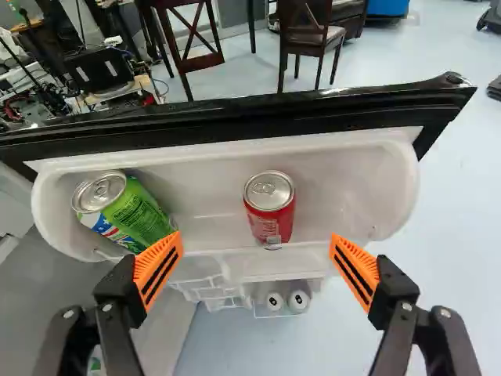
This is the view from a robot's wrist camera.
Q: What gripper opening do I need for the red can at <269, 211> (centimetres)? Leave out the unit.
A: 4.9
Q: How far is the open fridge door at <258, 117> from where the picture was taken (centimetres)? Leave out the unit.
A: 16.3
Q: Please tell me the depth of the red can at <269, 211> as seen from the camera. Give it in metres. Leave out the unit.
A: 0.182
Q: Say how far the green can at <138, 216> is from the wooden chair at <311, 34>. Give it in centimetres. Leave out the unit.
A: 175.0
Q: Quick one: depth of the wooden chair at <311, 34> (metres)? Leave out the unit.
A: 1.354
